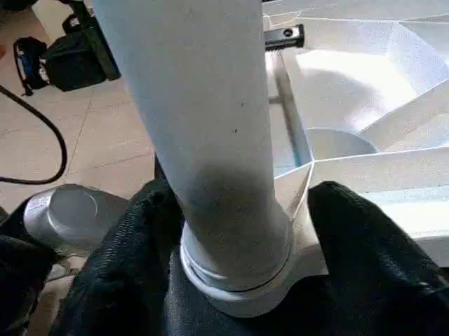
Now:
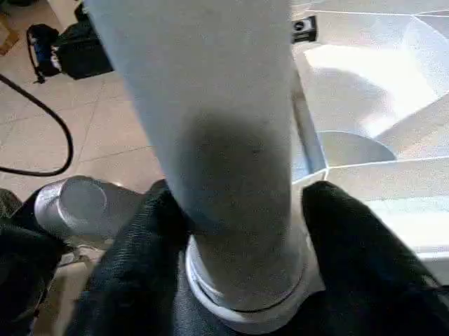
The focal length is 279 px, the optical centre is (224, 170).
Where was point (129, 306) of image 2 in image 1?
on the gripper
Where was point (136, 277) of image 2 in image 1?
on the gripper
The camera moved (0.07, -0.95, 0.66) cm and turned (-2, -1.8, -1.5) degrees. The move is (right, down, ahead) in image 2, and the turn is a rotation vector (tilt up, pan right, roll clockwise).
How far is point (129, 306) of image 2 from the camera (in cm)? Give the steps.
In image 1: it moves with the camera, so can't triangulate
Depth: about 6.3 cm
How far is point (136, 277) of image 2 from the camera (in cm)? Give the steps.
In image 1: it moves with the camera, so can't triangulate
Depth: about 6.8 cm
